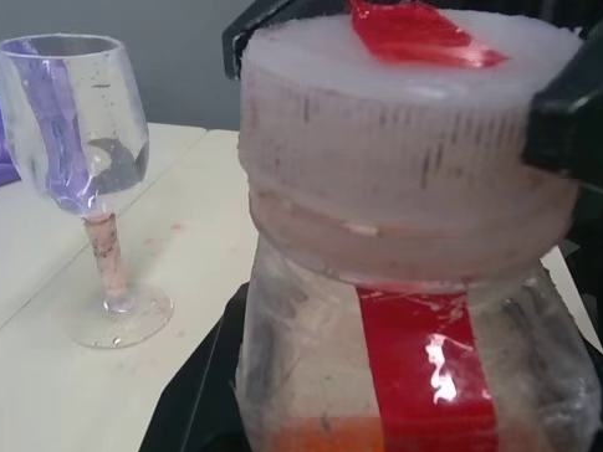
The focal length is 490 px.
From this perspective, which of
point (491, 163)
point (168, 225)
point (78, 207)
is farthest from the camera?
point (168, 225)

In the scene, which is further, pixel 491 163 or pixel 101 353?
pixel 101 353

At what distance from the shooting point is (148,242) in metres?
0.426

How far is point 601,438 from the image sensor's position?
5.6 cm

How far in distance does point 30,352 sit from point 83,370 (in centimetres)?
4.1

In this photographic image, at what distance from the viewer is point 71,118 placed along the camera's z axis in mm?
251

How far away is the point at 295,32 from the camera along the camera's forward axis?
6.4cm

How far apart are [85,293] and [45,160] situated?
0.139m

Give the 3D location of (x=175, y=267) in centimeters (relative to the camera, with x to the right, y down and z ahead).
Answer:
(-9.8, 3.3, 39.6)

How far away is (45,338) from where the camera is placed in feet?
1.079

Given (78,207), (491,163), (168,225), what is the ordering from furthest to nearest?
1. (168,225)
2. (78,207)
3. (491,163)

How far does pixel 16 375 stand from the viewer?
0.988 feet

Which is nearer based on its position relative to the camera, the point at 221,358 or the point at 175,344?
the point at 221,358

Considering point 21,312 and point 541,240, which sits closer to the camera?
point 541,240

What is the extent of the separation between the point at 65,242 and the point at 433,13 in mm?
422

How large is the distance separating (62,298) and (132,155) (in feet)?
0.470

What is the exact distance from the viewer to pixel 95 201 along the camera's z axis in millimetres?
284

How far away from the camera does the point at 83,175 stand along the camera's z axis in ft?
0.885

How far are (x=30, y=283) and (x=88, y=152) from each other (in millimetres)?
168

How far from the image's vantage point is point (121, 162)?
0.912 feet

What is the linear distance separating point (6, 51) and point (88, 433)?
201 mm

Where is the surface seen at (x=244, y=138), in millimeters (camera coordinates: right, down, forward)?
(-7, -11, 63)

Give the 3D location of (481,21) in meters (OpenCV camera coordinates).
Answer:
(0.025, -0.028, 0.066)
